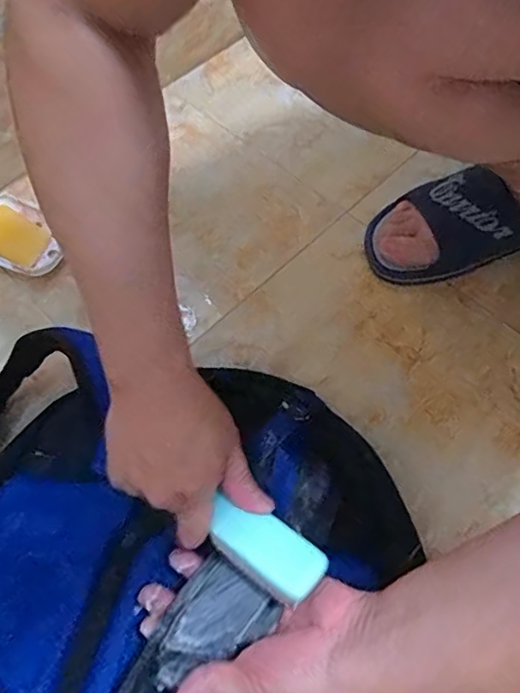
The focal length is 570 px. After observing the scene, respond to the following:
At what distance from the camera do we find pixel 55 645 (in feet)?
1.288

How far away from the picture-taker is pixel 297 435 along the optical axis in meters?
0.426

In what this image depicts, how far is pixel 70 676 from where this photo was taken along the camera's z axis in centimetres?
38.2

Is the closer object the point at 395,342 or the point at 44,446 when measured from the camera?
the point at 44,446

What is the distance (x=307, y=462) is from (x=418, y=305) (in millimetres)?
220

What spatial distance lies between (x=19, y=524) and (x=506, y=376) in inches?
16.46

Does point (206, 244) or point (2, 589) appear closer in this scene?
point (2, 589)

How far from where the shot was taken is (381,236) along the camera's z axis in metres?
0.557

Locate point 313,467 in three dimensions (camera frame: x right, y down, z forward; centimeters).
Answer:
(3.8, 8.5, 41.6)

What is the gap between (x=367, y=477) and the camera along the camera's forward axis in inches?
16.72

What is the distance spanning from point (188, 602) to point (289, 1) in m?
0.352

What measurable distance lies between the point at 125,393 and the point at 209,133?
15.85 inches

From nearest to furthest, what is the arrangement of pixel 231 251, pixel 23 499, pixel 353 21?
pixel 353 21 < pixel 23 499 < pixel 231 251

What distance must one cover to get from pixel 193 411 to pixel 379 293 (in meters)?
0.261

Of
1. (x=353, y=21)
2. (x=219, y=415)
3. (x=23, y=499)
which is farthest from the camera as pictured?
(x=23, y=499)

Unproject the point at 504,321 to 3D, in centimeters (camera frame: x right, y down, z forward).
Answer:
(23.1, -2.5, 54.6)

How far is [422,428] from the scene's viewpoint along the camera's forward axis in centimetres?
49.4

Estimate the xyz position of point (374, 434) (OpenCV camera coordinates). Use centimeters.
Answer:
(9.6, 7.2, 48.9)

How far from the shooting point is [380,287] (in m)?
0.563

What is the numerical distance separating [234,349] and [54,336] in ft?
0.531

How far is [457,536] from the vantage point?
1.495 ft

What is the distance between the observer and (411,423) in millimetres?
494

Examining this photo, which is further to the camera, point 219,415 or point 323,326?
point 323,326
